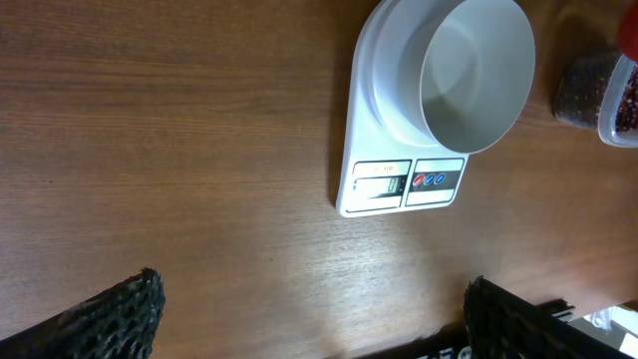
the scale near 402,171 lateral offset from jaws: Right 0.08m.
the scale near 402,171 forward offset from fingertips along the gripper's axis: 0.23m.
